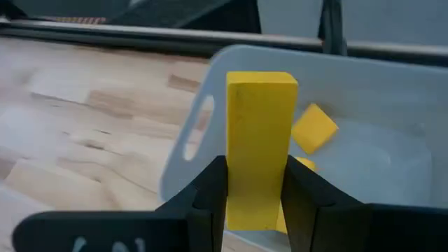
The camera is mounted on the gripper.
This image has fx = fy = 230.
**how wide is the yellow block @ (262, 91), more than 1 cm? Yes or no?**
yes

